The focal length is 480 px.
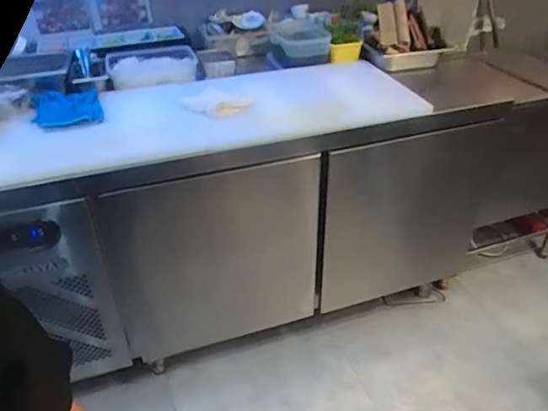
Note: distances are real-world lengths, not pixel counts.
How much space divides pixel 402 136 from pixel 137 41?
86.2cm

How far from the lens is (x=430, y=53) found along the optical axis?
4.778ft

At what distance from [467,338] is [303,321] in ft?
1.86

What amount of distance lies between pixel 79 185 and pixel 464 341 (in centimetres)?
133.2

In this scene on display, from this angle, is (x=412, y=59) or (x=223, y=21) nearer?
(x=412, y=59)

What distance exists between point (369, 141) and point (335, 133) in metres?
0.09

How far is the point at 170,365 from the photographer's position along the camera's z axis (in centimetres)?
164.9

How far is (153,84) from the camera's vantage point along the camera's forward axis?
4.570 ft

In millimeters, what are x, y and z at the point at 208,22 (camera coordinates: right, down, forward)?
(-225, -631, 1664)

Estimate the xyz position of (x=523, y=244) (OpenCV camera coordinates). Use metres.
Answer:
(1.030, 0.161, 1.992)

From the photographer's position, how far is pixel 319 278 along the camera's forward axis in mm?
1655

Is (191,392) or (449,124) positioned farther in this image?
(191,392)

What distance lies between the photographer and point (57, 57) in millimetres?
1383

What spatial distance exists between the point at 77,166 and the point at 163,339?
1.994 ft

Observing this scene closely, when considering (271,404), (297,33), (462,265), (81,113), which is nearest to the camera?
(81,113)

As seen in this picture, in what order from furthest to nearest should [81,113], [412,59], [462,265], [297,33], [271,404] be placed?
[462,265] → [297,33] → [271,404] → [412,59] → [81,113]

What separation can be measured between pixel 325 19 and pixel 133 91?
68.0 cm

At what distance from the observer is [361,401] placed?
154.5cm

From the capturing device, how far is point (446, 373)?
1585mm

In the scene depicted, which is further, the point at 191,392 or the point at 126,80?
the point at 191,392

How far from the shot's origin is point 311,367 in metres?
1.61

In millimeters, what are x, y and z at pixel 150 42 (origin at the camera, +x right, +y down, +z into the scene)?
(-384, -507, 1502)

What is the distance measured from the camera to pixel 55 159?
1237 mm
